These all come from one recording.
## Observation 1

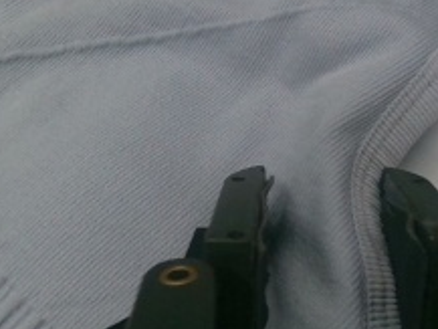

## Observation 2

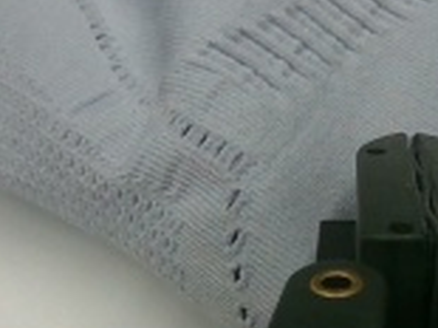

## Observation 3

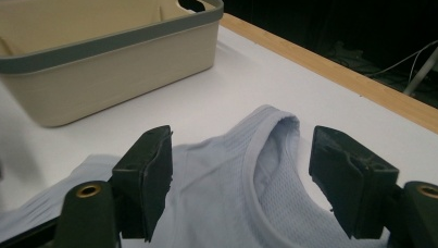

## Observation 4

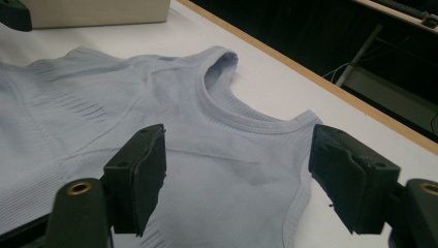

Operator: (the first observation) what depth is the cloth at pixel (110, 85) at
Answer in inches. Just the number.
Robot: 5.6
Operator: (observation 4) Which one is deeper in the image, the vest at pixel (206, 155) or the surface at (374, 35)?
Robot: surface at (374, 35)
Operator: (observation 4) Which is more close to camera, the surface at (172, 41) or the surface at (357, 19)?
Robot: surface at (172, 41)
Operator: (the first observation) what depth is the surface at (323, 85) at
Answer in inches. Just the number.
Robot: 4.4
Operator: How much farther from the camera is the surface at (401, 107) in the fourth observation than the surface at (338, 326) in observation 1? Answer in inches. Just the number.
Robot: 52.8
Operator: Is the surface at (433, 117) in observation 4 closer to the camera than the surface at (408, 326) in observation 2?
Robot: no
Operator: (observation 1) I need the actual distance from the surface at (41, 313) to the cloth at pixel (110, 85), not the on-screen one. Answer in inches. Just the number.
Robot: 2.8
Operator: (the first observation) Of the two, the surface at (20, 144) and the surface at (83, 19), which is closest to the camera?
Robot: surface at (20, 144)
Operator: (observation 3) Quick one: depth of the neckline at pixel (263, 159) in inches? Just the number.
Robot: 9.0
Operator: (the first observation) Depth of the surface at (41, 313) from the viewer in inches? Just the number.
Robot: 4.0
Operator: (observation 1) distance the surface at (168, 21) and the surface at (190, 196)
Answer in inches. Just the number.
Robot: 2.7
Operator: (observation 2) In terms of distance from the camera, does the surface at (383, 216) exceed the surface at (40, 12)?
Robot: no
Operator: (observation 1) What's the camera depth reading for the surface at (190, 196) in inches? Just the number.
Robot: 4.3
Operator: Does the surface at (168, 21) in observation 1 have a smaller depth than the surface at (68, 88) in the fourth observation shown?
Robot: yes
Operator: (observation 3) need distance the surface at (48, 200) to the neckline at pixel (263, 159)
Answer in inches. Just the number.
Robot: 7.4
